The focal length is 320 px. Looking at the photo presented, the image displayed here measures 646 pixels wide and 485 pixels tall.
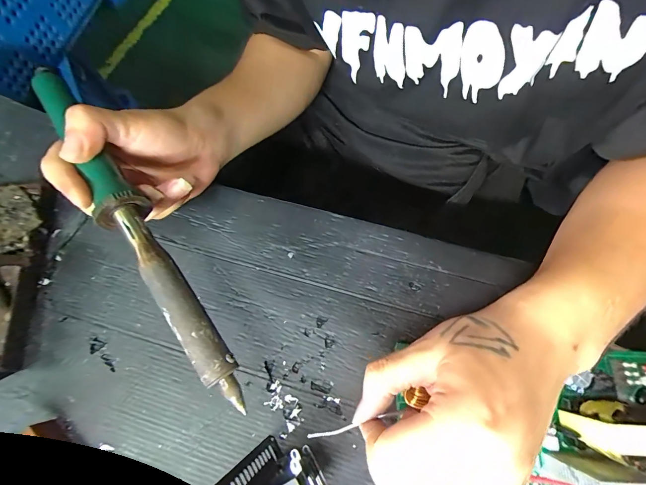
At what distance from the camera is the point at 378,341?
9.98 inches

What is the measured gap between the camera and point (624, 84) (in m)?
0.197

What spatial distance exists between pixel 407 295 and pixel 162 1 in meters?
1.689

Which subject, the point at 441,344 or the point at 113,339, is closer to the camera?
the point at 441,344

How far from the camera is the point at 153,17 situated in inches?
52.09

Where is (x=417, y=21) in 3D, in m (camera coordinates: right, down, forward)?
(0.067, -0.155, 0.225)

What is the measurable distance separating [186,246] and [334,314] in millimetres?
143

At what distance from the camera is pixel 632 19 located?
16.6 centimetres

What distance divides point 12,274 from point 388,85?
369 mm

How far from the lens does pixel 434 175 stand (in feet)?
1.239

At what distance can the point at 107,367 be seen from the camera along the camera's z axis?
0.253m

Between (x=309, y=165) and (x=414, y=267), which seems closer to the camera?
(x=414, y=267)

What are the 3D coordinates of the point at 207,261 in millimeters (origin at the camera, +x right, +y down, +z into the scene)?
(-100, 16, 279)

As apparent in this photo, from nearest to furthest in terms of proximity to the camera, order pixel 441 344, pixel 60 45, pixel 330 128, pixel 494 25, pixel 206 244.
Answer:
pixel 441 344 → pixel 494 25 → pixel 206 244 → pixel 330 128 → pixel 60 45

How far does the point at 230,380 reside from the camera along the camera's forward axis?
17.6 cm

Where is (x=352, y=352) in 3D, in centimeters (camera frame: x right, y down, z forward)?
(2.4, 8.6, 25.2)

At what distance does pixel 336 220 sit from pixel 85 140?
185 millimetres

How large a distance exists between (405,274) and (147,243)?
19.3cm

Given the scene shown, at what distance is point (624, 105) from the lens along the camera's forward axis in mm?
207

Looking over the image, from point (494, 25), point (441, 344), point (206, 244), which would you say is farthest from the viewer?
point (206, 244)

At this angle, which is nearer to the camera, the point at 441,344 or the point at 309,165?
the point at 441,344

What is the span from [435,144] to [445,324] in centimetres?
23.4

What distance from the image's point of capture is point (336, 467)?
0.742 feet
